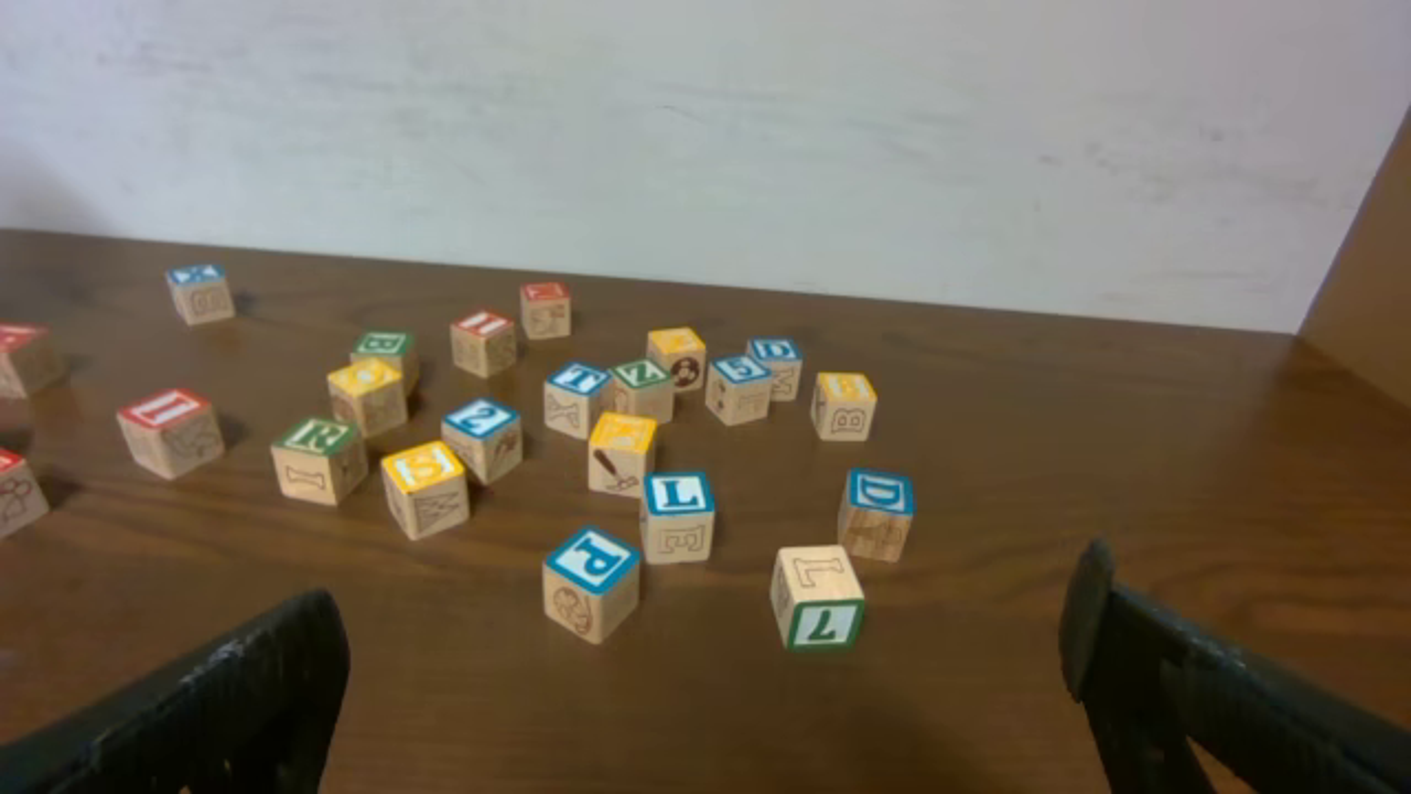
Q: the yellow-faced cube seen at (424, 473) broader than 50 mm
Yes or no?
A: No.
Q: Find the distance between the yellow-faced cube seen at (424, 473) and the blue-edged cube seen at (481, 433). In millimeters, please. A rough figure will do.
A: Approximately 37 mm.
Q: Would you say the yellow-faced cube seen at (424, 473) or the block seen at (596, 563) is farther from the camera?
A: The yellow-faced cube.
